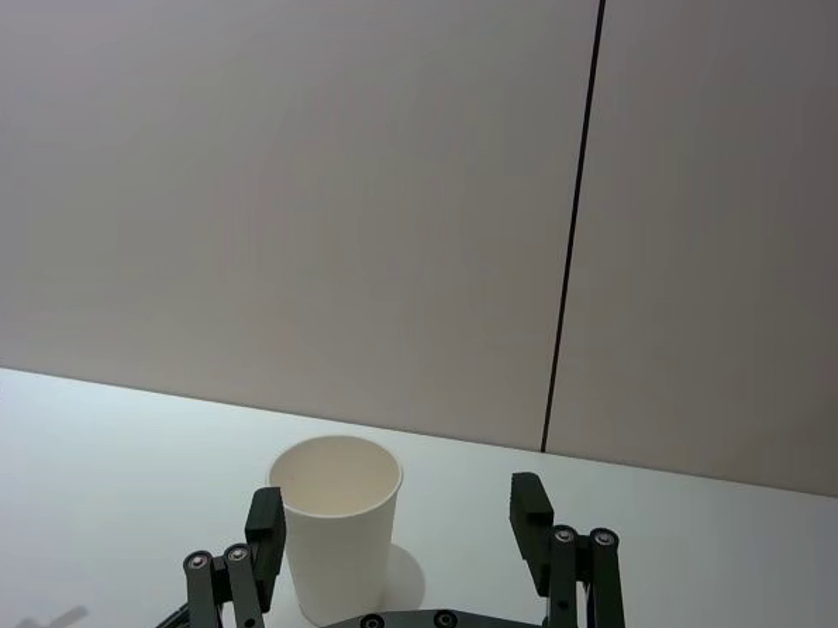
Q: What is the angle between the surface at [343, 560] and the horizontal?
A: about 84°
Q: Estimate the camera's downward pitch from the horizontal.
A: about 25°
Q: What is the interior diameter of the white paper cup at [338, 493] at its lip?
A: about 75 mm
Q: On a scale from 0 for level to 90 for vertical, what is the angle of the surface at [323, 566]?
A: about 85°
